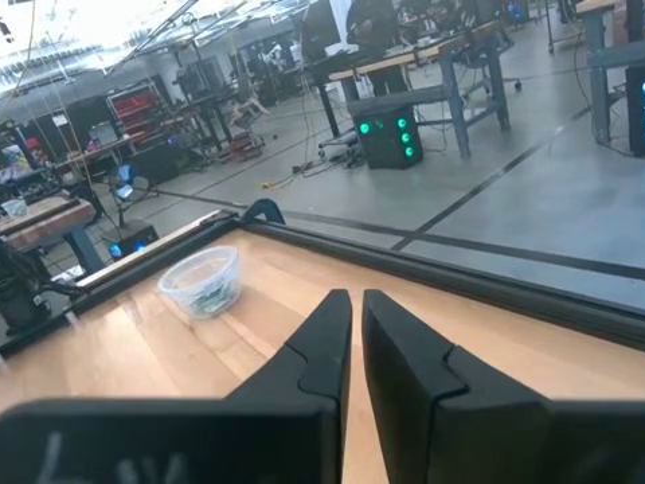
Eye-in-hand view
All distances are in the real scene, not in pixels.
A straight line from the spot at (35, 360) to the spot at (281, 81) would be four hundred thirty-nine centimetres long.
Of the spot at (561, 207) and the spot at (281, 81), the shallower in depth is the spot at (561, 207).
From the lens, the spot at (65, 351) is about sixty centimetres away.
The scene depth at the spot at (612, 235) is two hundred two centimetres.
The z-distance from the camera to the spot at (35, 360) is fifty-nine centimetres.
The extra depth of the spot at (137, 108) over the spot at (351, 19) is seventy-five centimetres.
